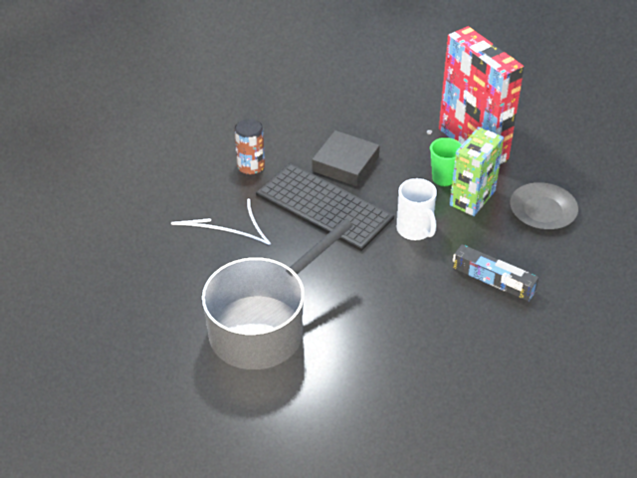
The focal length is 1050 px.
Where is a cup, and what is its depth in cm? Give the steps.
Pixel: (443, 160)
Opposite edges: (437, 183), (447, 138)
Apparent size = sqrt((447 - 437)^2 + (183 - 138)^2) = 46 px
Physical size ≈ 10.7 cm
Depth = focal length * physical size / apparent size = 1050 * 10.7 / 46 = 244.2 cm
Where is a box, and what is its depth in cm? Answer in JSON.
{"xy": [479, 90], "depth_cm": 239.8}
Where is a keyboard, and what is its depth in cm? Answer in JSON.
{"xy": [324, 205], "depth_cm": 239.2}
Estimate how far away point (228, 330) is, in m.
2.009
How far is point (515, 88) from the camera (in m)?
2.354
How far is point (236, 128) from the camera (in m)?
2.421
